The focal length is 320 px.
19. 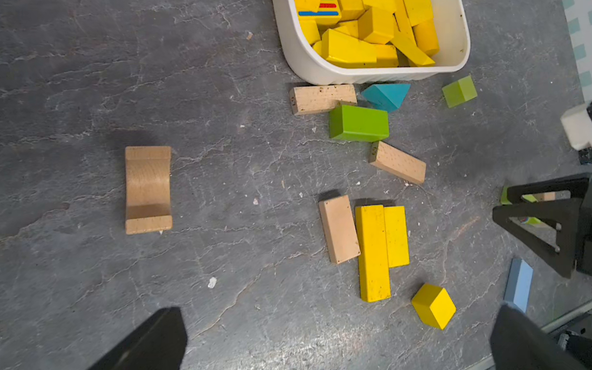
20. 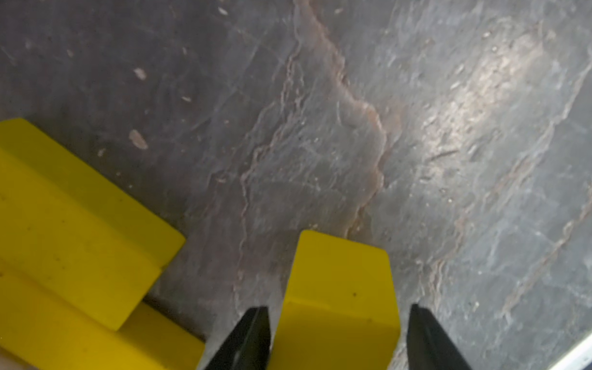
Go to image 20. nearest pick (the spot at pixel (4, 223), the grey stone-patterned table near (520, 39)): The grey stone-patterned table near (520, 39).
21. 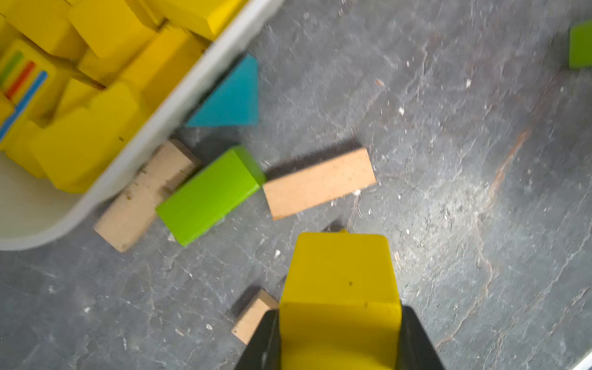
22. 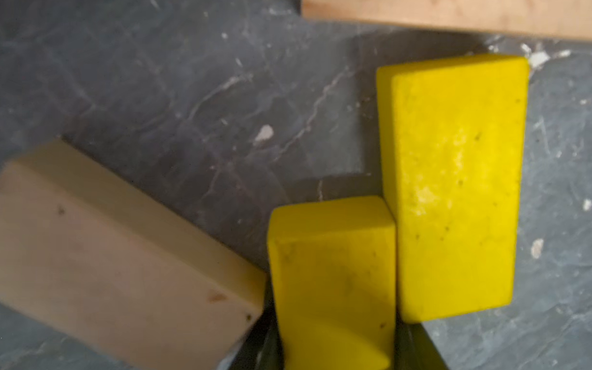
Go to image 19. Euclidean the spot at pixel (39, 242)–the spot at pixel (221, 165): 13.1 cm.
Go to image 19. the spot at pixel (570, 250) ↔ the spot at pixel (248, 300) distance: 28.4 cm.
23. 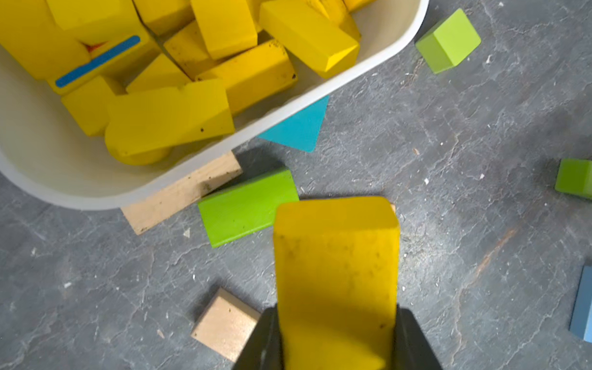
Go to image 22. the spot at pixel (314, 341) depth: 8.2 cm.
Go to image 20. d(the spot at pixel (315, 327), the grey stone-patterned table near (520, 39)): 8.7 cm.
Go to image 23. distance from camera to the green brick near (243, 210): 21.2 cm.
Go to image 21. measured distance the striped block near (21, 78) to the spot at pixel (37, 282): 13.3 cm.
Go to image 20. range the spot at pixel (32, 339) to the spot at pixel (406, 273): 11.7 cm.
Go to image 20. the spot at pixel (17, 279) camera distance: 10.8 cm.
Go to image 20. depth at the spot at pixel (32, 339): 11.5 cm.
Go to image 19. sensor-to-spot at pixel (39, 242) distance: 25.2 cm.
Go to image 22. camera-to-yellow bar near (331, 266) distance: 7.5 cm.
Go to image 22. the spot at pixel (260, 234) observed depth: 8.7 cm.
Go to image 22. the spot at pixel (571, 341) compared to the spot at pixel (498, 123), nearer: The spot at pixel (498, 123).
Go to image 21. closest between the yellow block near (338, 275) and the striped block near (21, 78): The yellow block.
